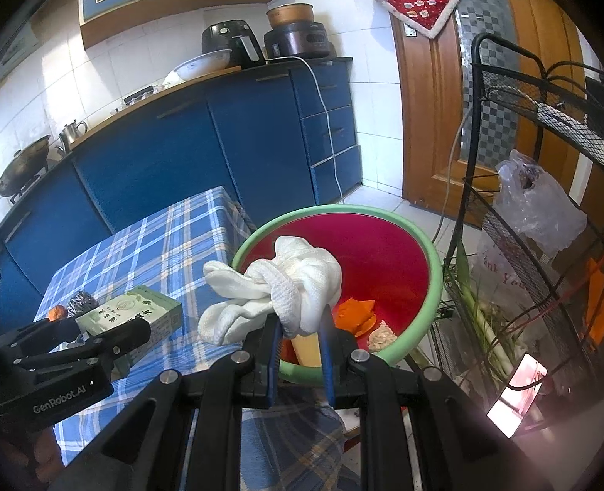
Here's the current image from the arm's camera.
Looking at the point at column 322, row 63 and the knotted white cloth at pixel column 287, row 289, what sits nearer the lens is the knotted white cloth at pixel column 287, row 289.
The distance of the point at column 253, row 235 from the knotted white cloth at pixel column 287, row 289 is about 22.6 centimetres.
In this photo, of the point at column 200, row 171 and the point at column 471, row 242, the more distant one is the point at column 471, row 242.
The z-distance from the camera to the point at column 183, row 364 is 17.3 centimetres.
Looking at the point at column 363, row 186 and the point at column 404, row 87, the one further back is the point at column 363, row 186.
